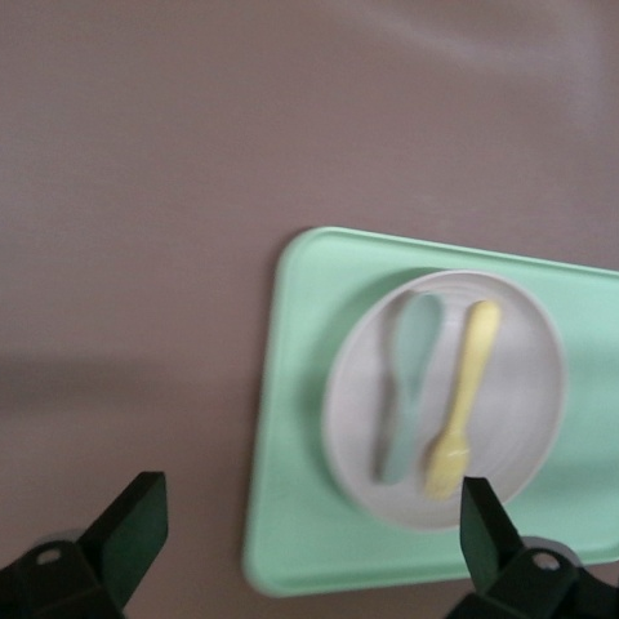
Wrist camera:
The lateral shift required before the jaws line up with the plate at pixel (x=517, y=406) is 15cm to the right.
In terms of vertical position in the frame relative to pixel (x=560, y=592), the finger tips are further up.
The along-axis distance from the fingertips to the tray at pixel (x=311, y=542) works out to 19cm.
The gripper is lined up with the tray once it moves 2cm to the left and 12cm down.
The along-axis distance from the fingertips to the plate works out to 23cm.
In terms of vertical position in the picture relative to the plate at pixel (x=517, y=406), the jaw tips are further down.
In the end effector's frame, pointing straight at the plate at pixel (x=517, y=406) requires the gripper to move down.
